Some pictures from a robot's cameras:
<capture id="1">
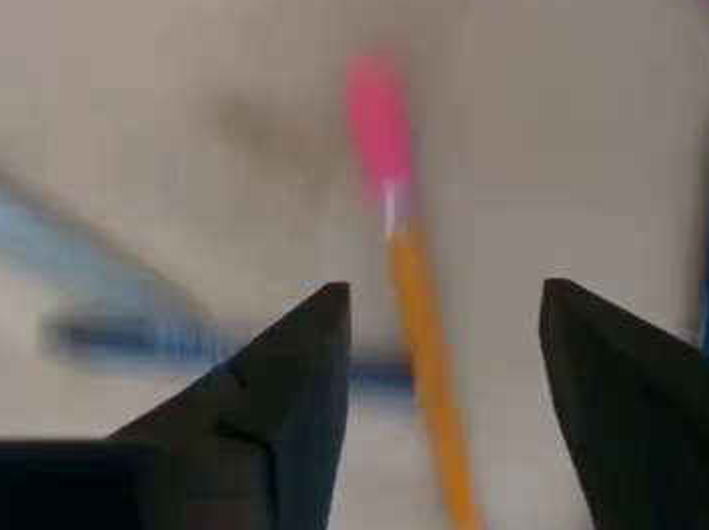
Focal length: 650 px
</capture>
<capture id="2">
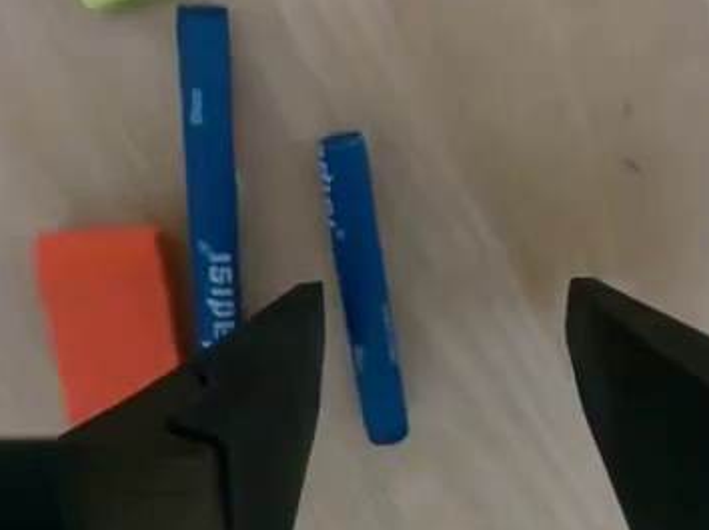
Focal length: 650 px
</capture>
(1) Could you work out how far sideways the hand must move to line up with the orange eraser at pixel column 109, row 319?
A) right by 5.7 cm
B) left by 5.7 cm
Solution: B)
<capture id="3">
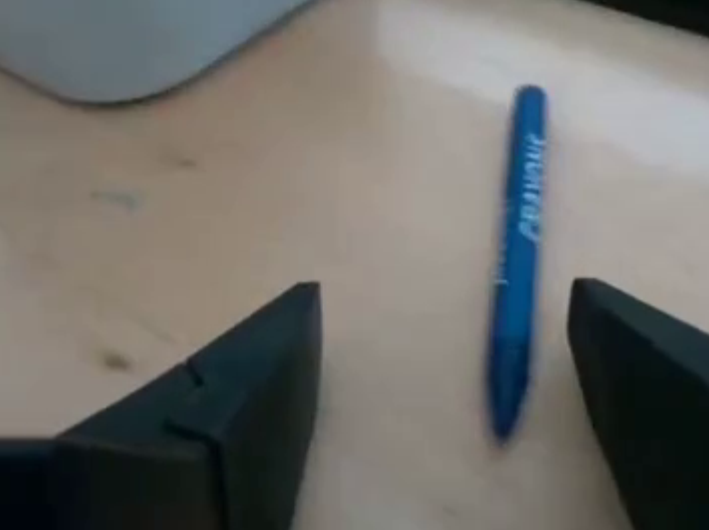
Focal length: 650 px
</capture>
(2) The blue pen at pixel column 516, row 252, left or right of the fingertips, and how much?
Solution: right by 1.5 cm
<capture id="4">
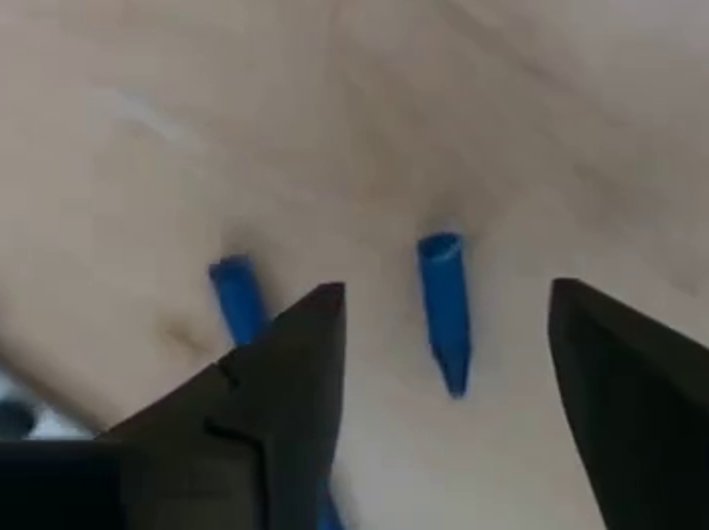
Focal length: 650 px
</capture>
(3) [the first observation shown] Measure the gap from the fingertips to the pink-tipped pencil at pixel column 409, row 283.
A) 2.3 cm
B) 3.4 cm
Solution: B)
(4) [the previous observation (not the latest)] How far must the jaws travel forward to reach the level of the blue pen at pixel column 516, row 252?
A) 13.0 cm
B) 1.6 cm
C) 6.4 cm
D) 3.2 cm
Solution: B)
